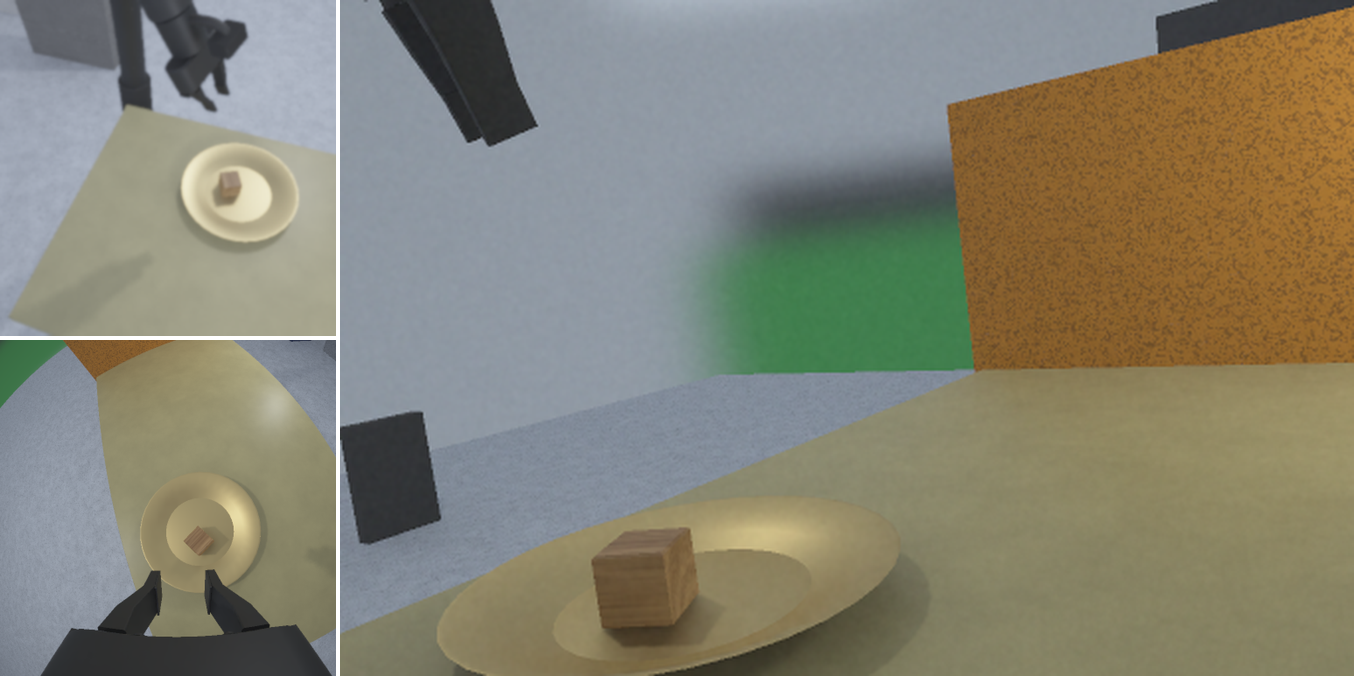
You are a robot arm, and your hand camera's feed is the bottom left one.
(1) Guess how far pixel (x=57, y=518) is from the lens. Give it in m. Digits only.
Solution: 1.384
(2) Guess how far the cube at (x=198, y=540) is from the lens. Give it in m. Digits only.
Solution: 0.339
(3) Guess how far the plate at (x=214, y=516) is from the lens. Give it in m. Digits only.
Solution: 0.379
